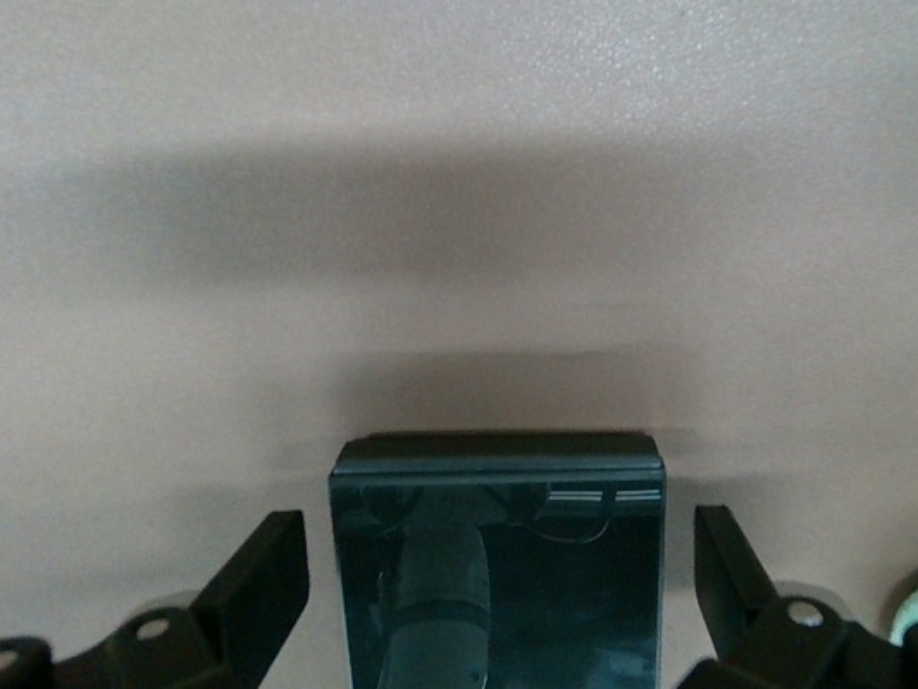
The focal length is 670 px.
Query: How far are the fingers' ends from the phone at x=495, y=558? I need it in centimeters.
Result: 2.2
